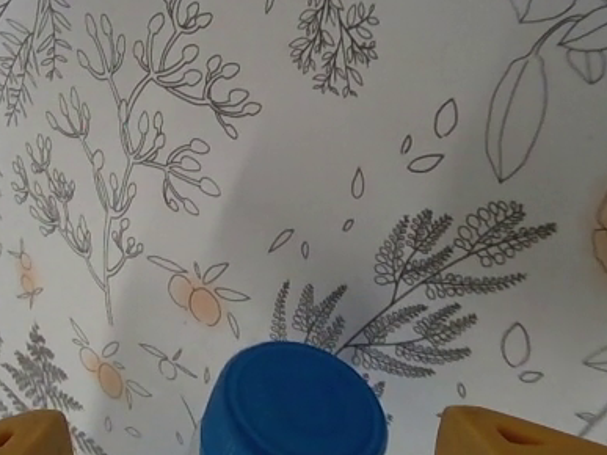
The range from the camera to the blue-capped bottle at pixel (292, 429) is 0.103 m.
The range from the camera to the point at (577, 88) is 0.094 m.
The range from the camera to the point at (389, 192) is 0.116 m.
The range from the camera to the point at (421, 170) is 0.112 m.
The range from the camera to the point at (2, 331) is 0.220 m.
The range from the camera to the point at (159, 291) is 0.162 m.
